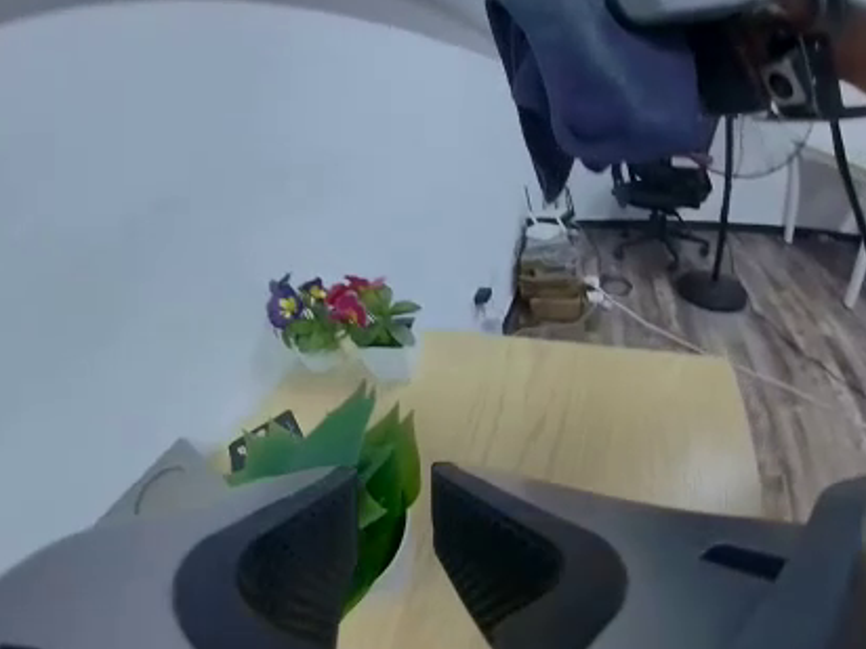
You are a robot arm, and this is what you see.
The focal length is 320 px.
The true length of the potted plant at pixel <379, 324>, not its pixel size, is 14.1 centimeters.
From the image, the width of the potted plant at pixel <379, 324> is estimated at 9.2 centimeters.
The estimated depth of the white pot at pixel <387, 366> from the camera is 41.6 centimeters.
